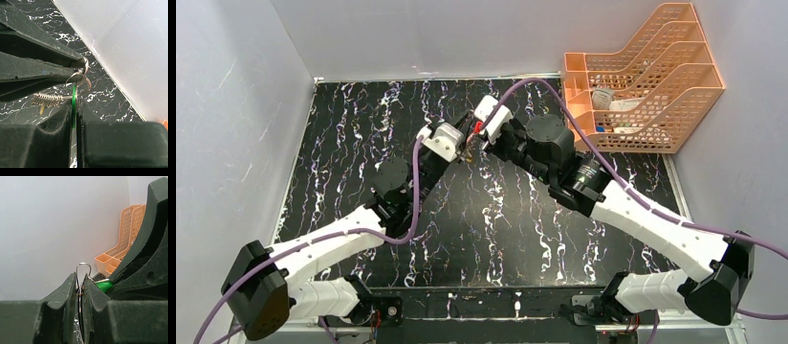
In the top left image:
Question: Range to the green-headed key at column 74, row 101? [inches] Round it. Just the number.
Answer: 5

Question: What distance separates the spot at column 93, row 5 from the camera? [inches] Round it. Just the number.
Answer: 25

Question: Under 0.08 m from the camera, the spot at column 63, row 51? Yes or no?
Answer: no

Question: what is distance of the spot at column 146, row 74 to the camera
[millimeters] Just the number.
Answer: 601

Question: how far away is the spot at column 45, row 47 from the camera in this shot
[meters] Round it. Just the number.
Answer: 0.10

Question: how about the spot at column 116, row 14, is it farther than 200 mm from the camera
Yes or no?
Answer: yes

